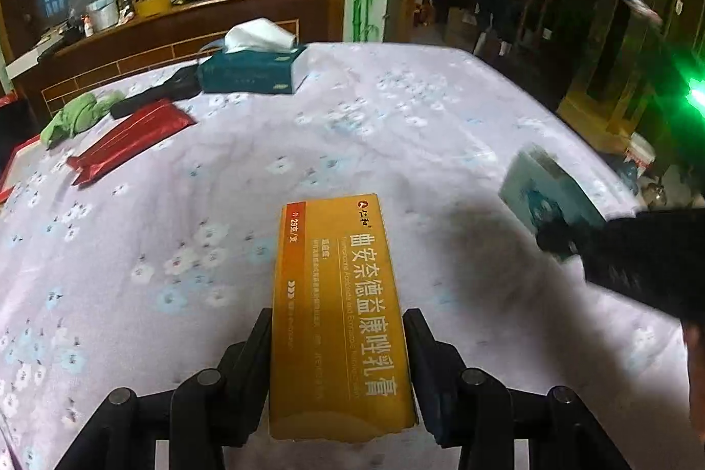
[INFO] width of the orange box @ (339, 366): 45 mm
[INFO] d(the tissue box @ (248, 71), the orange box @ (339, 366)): 406 mm
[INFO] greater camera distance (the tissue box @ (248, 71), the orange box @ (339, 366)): The tissue box
